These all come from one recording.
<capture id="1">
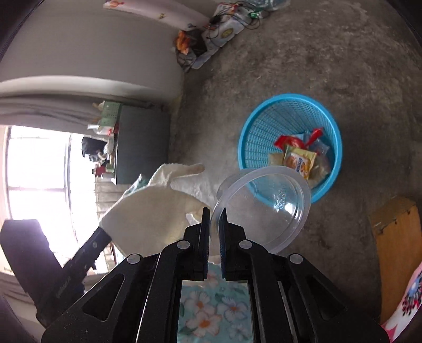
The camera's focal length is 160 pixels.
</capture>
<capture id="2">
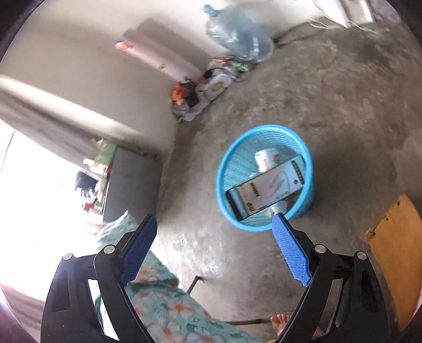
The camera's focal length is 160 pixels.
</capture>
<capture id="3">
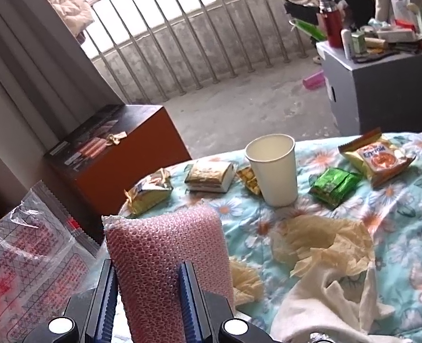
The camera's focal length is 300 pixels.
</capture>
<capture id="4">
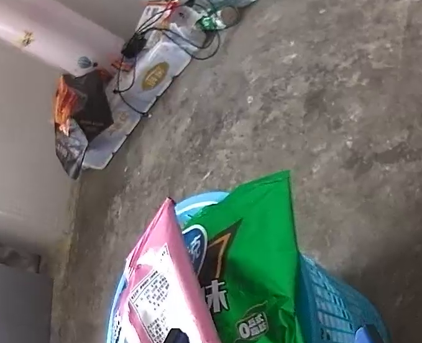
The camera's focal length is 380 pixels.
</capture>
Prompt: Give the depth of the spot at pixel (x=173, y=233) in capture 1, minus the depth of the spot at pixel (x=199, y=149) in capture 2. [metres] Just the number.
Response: -0.778

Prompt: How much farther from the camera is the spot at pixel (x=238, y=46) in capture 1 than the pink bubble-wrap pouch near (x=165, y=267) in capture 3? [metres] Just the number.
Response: 0.538

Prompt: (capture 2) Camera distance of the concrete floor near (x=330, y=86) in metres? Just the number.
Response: 0.452

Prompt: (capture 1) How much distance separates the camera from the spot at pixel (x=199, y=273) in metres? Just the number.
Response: 0.064

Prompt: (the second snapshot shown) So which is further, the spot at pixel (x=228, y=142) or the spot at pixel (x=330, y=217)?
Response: spot at pixel (x=228, y=142)

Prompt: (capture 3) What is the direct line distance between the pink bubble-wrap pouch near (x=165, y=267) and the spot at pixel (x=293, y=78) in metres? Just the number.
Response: 2.028

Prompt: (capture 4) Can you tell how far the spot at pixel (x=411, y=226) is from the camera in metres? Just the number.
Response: 0.388

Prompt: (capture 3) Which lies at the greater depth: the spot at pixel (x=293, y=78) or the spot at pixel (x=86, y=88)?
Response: spot at pixel (x=293, y=78)

